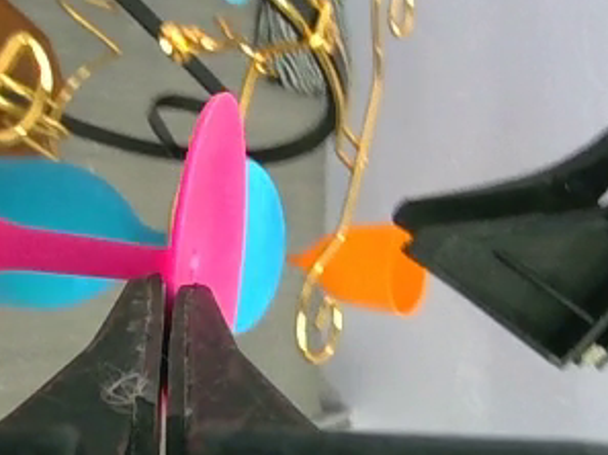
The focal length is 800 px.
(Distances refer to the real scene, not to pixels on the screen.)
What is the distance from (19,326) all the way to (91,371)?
0.512 metres

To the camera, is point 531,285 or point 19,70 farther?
point 19,70

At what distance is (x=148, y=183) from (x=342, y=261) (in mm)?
199

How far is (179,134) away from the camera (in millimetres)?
715

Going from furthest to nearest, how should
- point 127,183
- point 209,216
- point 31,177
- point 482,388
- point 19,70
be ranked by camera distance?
1. point 482,388
2. point 127,183
3. point 19,70
4. point 31,177
5. point 209,216

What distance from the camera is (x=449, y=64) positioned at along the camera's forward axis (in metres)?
0.938

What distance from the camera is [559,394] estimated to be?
0.889 m

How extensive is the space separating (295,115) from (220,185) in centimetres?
73.4

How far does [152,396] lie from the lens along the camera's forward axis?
9.1cm

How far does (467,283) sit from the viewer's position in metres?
0.356

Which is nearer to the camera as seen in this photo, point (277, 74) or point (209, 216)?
point (209, 216)

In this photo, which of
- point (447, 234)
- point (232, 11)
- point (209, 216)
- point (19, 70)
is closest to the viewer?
point (209, 216)

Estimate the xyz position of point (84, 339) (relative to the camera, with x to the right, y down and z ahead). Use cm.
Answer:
(-17.5, 9.0, 62.9)

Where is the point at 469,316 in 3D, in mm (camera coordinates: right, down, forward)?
(181, 98, 938)

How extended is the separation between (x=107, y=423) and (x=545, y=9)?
0.882 meters

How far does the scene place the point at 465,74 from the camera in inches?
36.55

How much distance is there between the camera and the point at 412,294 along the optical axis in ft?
2.495

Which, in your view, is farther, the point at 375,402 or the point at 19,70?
the point at 375,402

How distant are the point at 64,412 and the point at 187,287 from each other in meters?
0.054

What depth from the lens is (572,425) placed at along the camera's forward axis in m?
0.883

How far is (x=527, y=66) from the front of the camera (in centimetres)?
89.5

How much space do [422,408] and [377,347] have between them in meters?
0.086

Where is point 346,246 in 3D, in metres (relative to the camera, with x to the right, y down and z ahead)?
(0.038, 0.018, 0.767)
